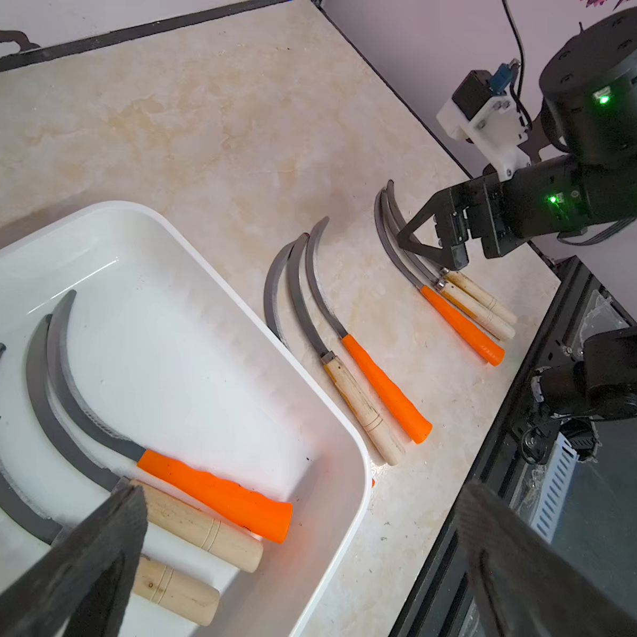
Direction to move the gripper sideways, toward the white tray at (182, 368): left.
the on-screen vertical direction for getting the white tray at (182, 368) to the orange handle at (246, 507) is down
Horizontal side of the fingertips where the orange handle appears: left
